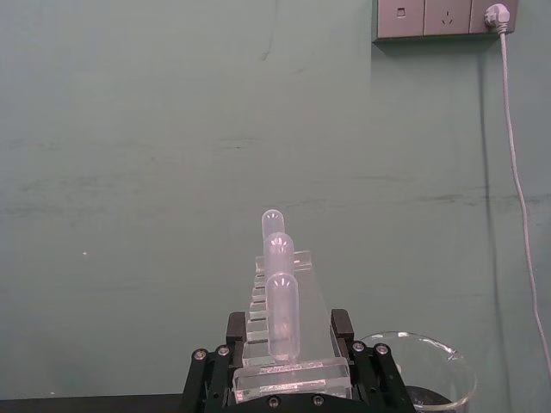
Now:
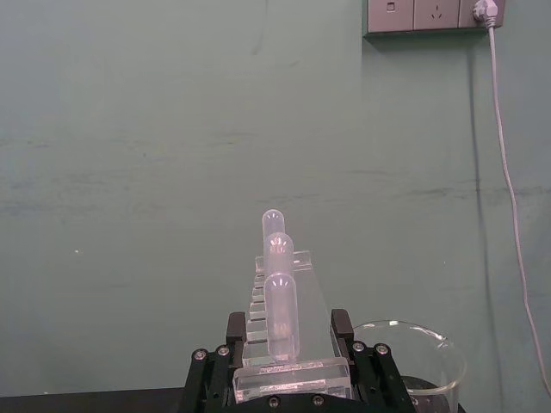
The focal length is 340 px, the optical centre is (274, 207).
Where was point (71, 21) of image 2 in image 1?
[81, 25]
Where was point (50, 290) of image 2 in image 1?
[57, 291]
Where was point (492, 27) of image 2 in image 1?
[504, 32]
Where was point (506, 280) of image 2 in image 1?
[515, 289]
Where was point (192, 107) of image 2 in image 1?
[200, 111]
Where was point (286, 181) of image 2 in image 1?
[293, 185]
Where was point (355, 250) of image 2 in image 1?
[361, 256]
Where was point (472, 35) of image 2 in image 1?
[482, 41]
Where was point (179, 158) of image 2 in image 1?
[186, 162]
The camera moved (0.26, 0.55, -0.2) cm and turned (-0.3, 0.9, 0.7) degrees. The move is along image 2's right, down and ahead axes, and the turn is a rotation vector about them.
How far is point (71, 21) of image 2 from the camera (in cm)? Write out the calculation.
In image 1: (81, 25)
Lens distortion: small
With the camera's turn undone = (81, 25) rotated by (0.3, -0.9, -0.7) degrees = (71, 23)
Shift in y = 23 − 21 = 2 px, too small to triangulate
Depth by eye ≈ 63.8 cm
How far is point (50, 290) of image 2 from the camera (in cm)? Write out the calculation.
In image 1: (57, 291)
Lens distortion: small
With the camera's turn undone = (57, 291) rotated by (0.3, -0.9, -0.7) degrees = (51, 293)
Shift in y = 293 − 290 = 3 px, too small to triangulate
Depth by eye ≈ 75.8 cm
